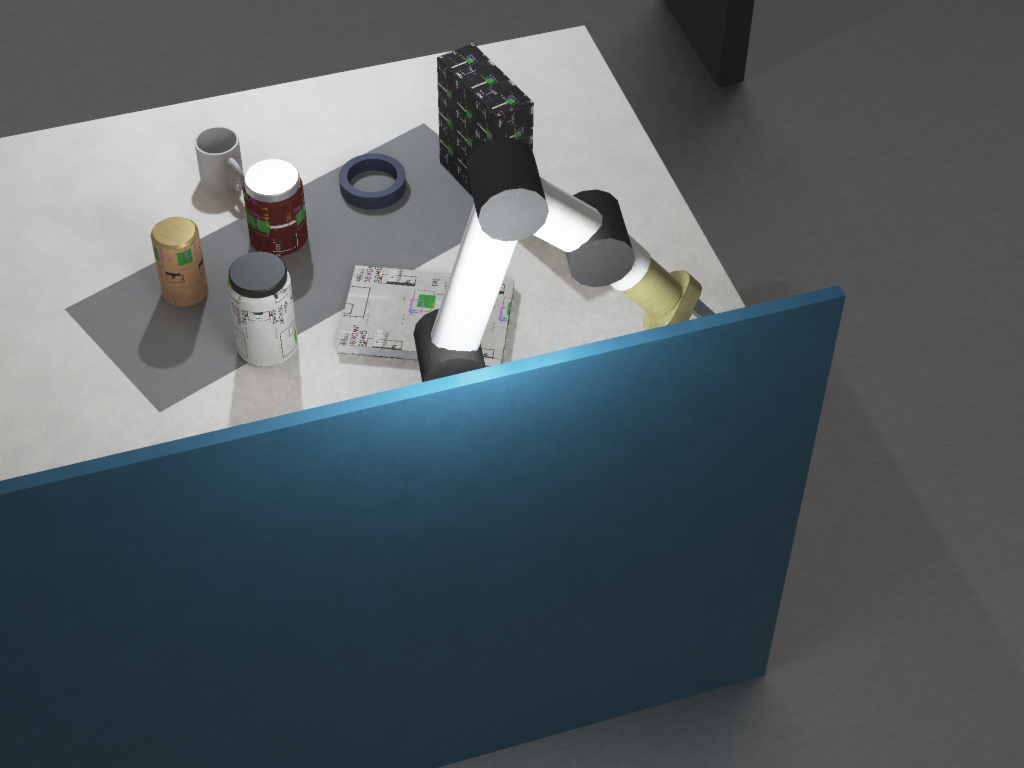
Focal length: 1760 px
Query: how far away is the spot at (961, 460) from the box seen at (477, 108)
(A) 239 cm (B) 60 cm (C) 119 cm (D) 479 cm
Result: C
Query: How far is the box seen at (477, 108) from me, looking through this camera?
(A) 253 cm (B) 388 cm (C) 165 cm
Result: A
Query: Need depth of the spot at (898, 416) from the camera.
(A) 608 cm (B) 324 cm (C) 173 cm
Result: B
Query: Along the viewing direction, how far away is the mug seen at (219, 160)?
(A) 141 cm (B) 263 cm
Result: B
